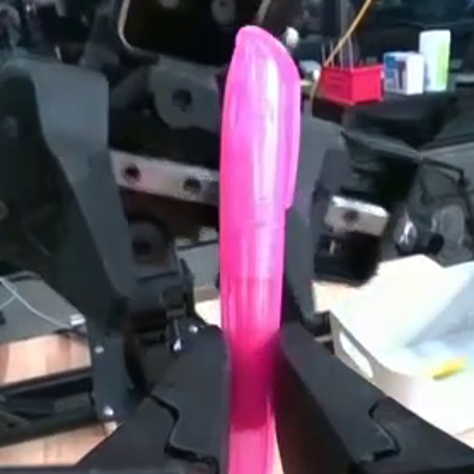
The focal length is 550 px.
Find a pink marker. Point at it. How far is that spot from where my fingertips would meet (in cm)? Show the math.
Where the fingertips would meet: pixel (257, 346), depth ≈ 10.9 cm
Pink marker: pixel (261, 109), depth ≈ 8.6 cm
Forward = object depth − fingertip depth = 8.6 − 10.9 = -2.3 cm
Right of the fingertips ≈ -0.1 cm
Down from the fingertips ≈ -4.1 cm
Straight-line distance = √(forward² + right² + down²) = √((-2.3)² + (-0.1)² + (-4.1)²) = 4.7 cm
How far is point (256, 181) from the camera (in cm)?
8.8
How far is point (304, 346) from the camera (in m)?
0.093
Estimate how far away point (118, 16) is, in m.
0.175
